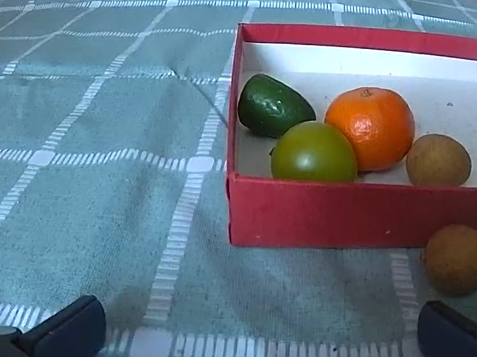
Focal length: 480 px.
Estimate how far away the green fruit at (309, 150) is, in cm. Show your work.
Actual size ≈ 3.4 cm
Edge pixels: (273, 148), (354, 153)
Apparent size = √((354 - 273)² + (153 - 148)²) = 81 px
Depth = focal length × actual size / apparent size = 480 × 3.4 / 81 = 20.1 cm
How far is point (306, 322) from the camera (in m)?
0.158
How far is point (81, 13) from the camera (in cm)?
46.9
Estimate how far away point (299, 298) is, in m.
0.167
